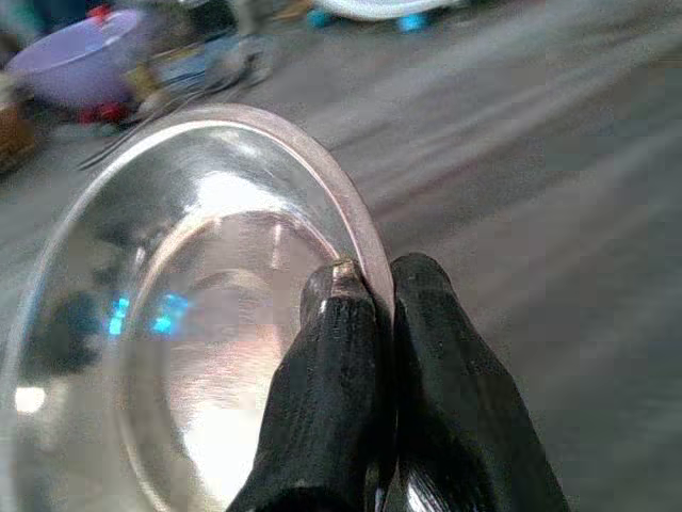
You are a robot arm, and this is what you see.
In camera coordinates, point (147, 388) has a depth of 16 centimetres.
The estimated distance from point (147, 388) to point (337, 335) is 12 centimetres.
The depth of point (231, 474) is 13 centimetres.
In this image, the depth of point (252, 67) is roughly 39 centimetres.
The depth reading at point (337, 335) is 7 centimetres.
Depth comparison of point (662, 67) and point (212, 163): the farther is point (662, 67).
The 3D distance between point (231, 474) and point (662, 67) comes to 26 centimetres.
